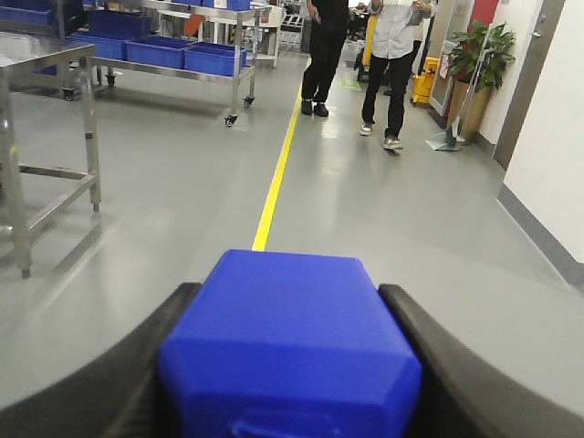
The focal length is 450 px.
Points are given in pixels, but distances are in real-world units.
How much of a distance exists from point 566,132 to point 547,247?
602 millimetres

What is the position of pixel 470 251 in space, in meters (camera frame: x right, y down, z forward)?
(0.904, 0.241, 2.304)

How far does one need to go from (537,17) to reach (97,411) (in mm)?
4004

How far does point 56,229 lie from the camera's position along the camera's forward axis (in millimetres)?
2003

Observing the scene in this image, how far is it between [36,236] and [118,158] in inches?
38.08

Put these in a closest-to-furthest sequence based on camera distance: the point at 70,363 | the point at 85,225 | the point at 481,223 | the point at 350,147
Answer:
the point at 70,363
the point at 85,225
the point at 481,223
the point at 350,147

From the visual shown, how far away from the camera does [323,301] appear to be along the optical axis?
102 millimetres

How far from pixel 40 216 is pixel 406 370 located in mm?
1920

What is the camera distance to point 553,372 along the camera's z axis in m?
1.588

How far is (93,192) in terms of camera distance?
7.044 feet

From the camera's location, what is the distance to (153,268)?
6.014 ft

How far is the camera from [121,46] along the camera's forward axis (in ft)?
11.833

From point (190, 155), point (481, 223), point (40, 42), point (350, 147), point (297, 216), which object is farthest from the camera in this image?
point (350, 147)

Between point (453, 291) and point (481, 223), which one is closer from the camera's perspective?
point (453, 291)

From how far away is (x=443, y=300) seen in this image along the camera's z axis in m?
1.884

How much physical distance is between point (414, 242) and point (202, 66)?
2.280 metres

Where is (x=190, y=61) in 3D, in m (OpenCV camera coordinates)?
(-0.811, -1.136, 3.618)

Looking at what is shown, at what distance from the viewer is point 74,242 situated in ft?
6.345

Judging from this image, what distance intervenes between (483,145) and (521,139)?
120.8cm

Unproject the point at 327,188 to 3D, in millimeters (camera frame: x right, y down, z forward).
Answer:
(218, -97, 2807)

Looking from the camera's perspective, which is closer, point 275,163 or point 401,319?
point 401,319

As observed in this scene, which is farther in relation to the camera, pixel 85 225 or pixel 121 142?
pixel 121 142

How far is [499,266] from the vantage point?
7.213ft
